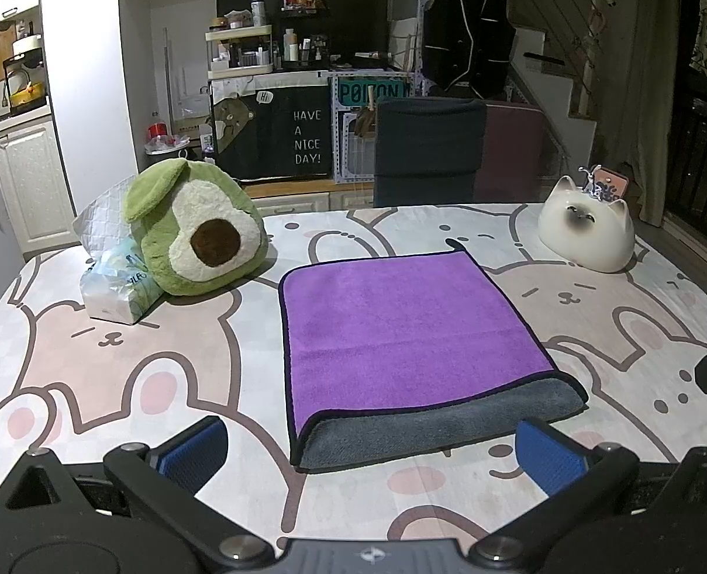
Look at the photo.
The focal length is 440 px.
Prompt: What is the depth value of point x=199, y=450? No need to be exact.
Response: 115 mm.

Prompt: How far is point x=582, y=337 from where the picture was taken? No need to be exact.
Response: 497 mm.

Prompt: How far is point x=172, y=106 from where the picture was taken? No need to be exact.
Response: 2241 mm.

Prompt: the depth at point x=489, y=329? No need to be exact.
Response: 506 mm.

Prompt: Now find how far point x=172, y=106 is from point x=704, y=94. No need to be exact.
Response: 3440 mm.

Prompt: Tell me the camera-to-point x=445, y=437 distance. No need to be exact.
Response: 366 mm.

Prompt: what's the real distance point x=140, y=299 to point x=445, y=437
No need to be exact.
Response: 404 mm.

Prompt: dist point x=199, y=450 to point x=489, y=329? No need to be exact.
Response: 442 mm.

